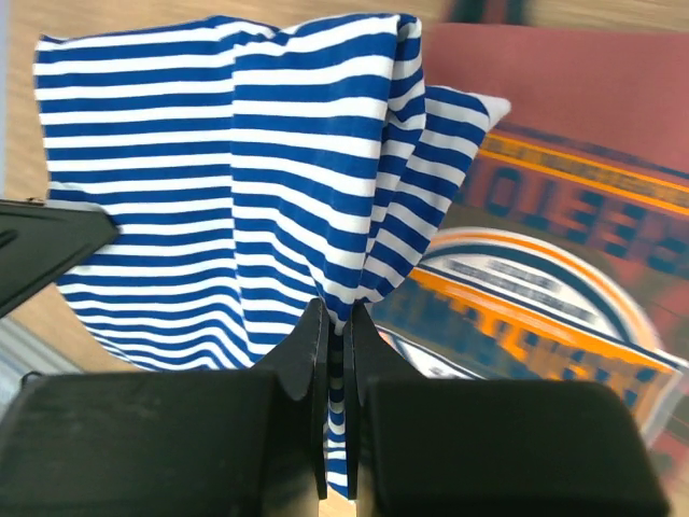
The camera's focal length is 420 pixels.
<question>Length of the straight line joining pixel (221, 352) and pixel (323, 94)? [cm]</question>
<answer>14.1 centimeters</answer>
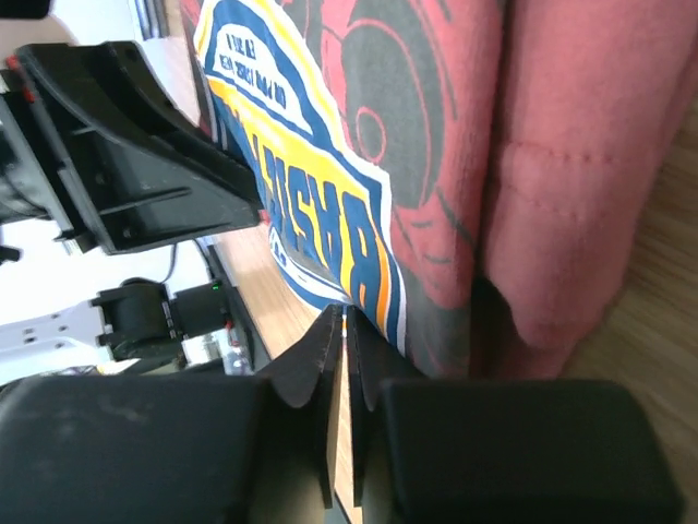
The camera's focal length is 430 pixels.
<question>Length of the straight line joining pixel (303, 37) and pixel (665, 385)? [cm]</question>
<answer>9.6 centimeters</answer>
